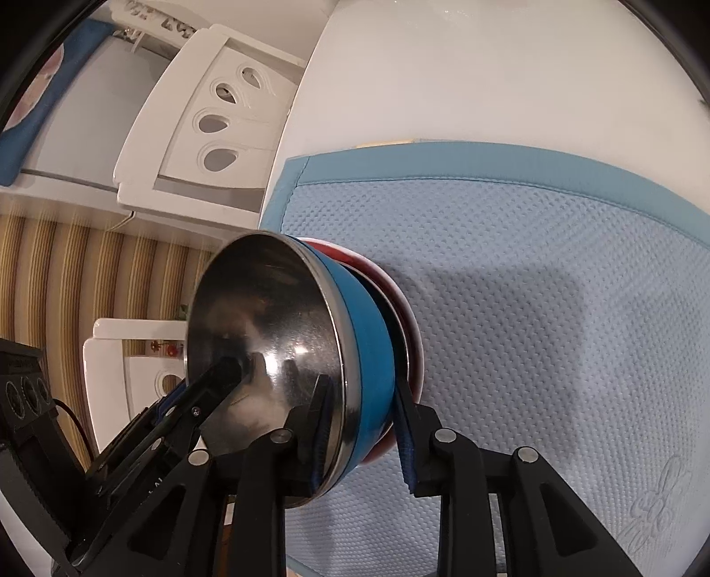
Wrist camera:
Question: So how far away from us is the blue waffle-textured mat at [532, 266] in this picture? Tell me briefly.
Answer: I'd estimate 0.131 metres.

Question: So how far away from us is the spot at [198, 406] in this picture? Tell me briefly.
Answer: I'd estimate 0.134 metres.

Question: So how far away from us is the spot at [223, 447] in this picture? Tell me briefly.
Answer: I'd estimate 0.146 metres.

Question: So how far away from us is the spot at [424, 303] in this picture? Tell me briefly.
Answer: I'd estimate 0.163 metres.

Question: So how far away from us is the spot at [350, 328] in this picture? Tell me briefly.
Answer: I'd estimate 0.095 metres.

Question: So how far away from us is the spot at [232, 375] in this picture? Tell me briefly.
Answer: I'd estimate 0.156 metres.

